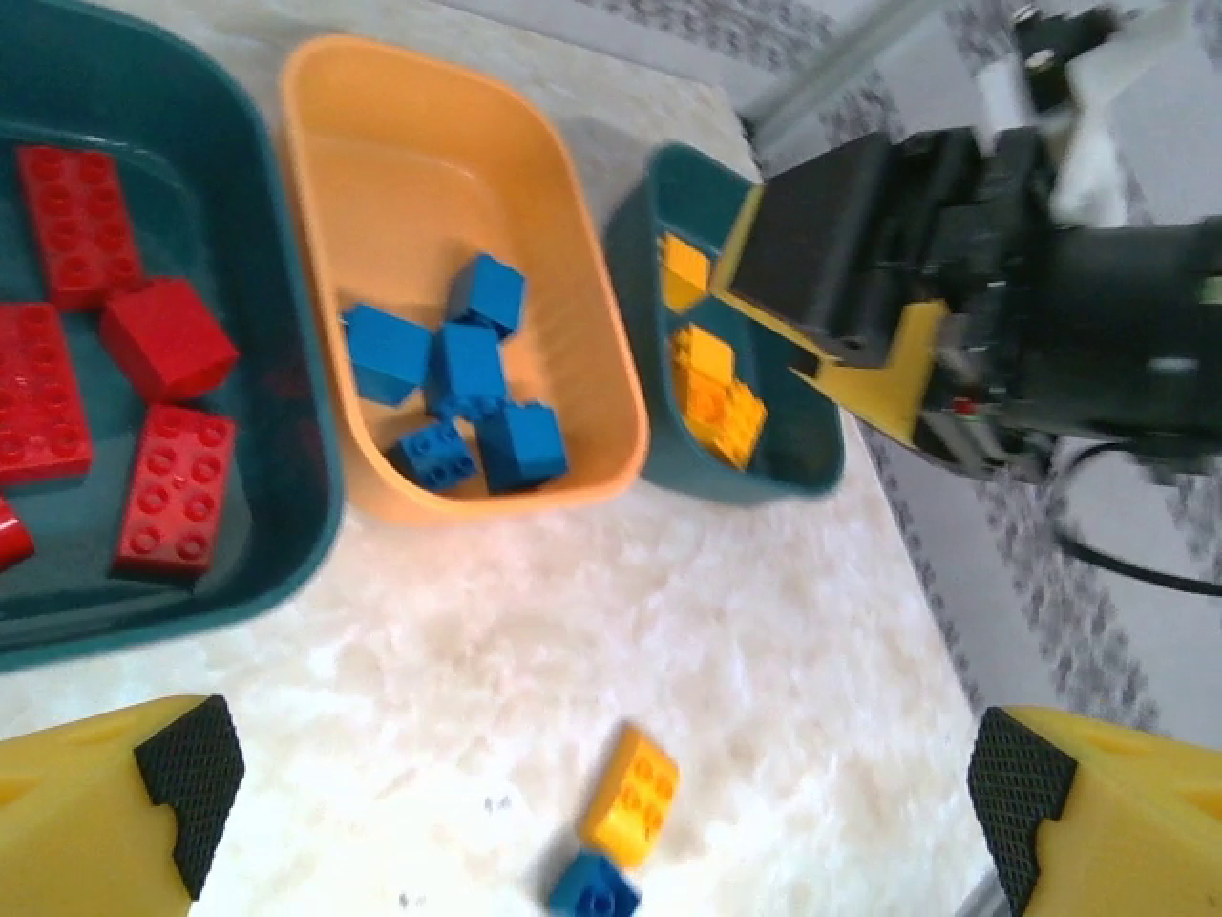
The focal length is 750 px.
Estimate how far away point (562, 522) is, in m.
0.428
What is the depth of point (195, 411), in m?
0.302
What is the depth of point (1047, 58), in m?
0.216
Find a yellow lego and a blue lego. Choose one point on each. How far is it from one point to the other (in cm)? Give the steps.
Yellow lego: at (631, 791), depth ~ 37.0 cm
Blue lego: at (596, 889), depth ~ 34.5 cm
Offset in the image plane ~ 3.8 cm
Depth offset = 37.0 - 34.5 = 2.5 cm
Total distance = sqrt(offset in the image plane**2 + depth offset**2) = sqrt(3.8**2 + 2.5**2) = 4.5 cm
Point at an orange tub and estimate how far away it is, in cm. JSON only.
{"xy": [575, 251], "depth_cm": 42.3}
